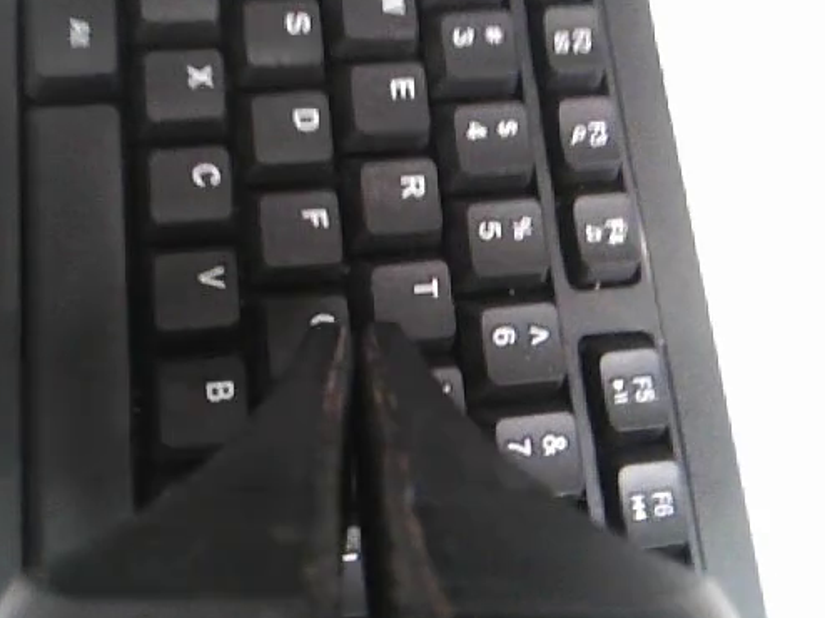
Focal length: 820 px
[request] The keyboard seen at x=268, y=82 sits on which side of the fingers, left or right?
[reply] left
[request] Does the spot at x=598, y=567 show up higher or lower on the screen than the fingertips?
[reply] lower
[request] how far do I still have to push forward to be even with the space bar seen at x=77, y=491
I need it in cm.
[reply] 0.9
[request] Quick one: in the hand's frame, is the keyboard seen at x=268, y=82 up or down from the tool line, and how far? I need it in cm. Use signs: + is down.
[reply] -3.9
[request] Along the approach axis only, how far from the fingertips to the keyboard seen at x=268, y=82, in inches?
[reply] 2.1
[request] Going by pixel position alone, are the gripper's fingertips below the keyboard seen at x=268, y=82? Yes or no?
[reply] yes
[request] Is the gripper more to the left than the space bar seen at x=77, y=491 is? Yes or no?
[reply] no
